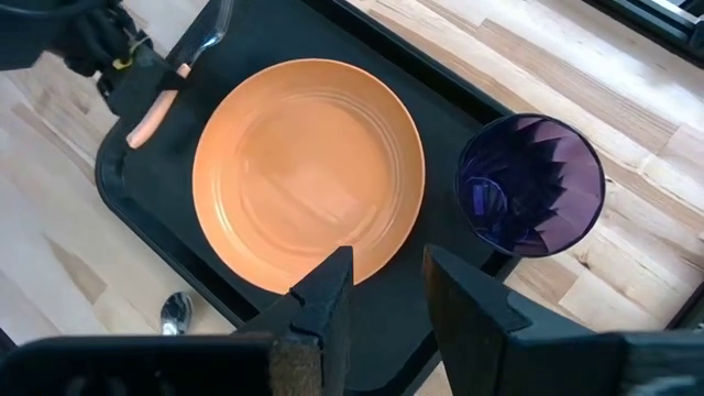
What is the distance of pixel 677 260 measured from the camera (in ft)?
1.14

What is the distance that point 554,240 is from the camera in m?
0.24

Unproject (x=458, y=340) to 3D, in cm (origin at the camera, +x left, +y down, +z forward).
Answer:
(-2.2, 3.2, 8.0)

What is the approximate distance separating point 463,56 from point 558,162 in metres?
0.20

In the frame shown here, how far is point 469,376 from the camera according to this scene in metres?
0.07

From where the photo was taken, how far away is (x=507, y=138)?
10.02 inches

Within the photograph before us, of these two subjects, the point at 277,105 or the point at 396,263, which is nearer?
the point at 396,263

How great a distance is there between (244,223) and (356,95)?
0.19m

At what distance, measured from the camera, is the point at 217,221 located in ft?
1.29

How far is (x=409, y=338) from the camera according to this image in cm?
37.6

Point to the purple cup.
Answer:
(531,188)

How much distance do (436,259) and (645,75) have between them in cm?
41.6

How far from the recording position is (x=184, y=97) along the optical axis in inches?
17.25

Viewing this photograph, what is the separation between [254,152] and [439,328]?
36.3 cm

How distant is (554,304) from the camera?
0.36 m

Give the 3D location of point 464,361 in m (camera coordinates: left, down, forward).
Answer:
(-0.023, 0.035, 0.077)

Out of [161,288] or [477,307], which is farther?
[161,288]

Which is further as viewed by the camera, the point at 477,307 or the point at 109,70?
the point at 109,70
